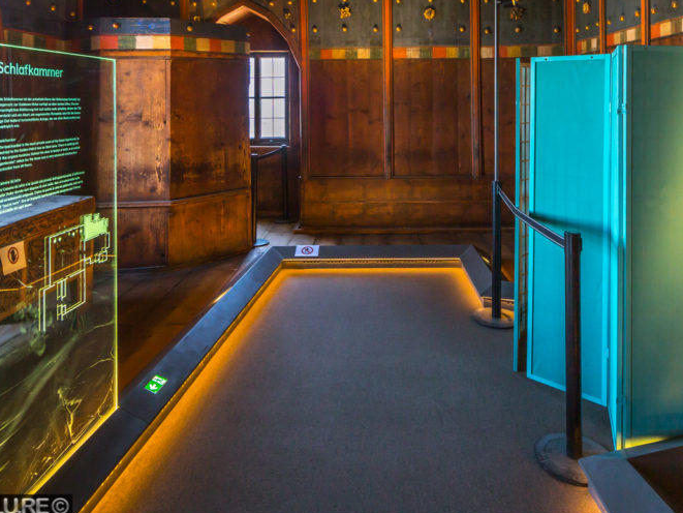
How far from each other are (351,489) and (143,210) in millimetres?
4290

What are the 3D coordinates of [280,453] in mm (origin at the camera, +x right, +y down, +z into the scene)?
(-231, 762, 2401)

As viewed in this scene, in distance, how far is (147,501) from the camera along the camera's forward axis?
2.11 meters

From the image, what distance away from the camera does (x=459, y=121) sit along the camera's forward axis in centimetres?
769

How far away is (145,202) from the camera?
575 cm

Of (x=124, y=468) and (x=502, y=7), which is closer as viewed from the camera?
(x=124, y=468)

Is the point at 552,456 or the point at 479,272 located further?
the point at 479,272

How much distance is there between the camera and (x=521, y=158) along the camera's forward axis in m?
2.82

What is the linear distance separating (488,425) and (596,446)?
443mm

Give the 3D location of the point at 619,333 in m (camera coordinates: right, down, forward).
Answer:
(1.04, 0.29, 2.18)

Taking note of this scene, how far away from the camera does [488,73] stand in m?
7.59

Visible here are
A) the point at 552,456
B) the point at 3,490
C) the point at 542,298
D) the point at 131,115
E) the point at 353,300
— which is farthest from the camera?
the point at 131,115

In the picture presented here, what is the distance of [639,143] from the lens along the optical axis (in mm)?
2091

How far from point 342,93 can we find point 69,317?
614 cm

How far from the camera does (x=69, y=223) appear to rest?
2.09m

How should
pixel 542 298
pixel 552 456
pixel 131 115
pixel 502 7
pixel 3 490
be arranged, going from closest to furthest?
pixel 3 490, pixel 552 456, pixel 542 298, pixel 131 115, pixel 502 7

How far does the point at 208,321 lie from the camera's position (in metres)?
3.79

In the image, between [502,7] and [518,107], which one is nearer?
[518,107]

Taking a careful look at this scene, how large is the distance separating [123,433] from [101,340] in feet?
1.21

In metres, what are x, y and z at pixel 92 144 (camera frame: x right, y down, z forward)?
(-0.81, -0.37, 2.00)

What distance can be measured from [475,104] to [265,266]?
12.9 ft

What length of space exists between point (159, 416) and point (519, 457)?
1.51 m

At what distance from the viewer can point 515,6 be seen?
290 inches
